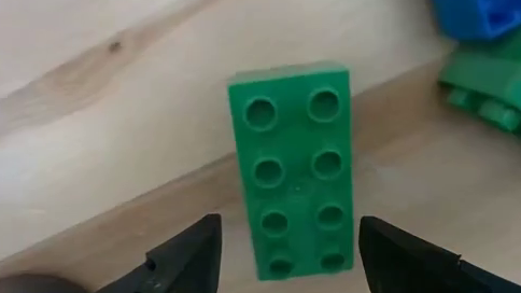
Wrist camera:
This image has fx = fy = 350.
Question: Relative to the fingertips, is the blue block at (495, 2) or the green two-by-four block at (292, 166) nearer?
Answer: The green two-by-four block

